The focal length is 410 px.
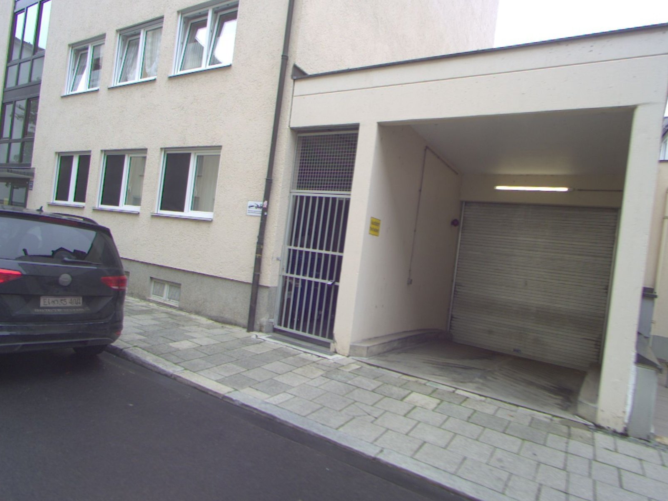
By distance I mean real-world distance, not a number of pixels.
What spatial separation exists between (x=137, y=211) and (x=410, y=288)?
6066mm

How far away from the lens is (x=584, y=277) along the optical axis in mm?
8431

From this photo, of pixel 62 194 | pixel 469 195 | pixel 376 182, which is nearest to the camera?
pixel 376 182

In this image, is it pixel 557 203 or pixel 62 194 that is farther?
pixel 62 194

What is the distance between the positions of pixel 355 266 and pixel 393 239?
1096 millimetres

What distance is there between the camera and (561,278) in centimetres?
863

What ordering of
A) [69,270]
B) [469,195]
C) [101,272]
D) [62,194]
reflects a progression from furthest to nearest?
[62,194] → [469,195] → [101,272] → [69,270]

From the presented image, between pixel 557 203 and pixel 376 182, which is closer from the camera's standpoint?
pixel 376 182

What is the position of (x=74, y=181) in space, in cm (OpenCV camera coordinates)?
(-655, -168, 1059)

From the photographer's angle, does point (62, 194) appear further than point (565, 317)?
Yes

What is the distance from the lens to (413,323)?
26.0 ft

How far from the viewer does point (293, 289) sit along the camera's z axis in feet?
24.5

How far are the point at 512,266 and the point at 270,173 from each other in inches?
229

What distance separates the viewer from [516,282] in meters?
9.15

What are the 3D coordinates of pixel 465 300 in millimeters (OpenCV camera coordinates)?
(3116, 1138, 9699)

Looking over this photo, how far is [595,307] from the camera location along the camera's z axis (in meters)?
8.28

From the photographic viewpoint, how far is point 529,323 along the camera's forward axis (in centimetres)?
892

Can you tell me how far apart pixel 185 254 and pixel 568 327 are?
7.92 m

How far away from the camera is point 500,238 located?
9.39 meters

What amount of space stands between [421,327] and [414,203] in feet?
8.33

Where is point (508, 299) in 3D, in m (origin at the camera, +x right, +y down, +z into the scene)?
(3.94, 1.07, 9.21)

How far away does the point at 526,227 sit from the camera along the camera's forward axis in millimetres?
9099

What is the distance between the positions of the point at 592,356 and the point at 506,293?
204 cm
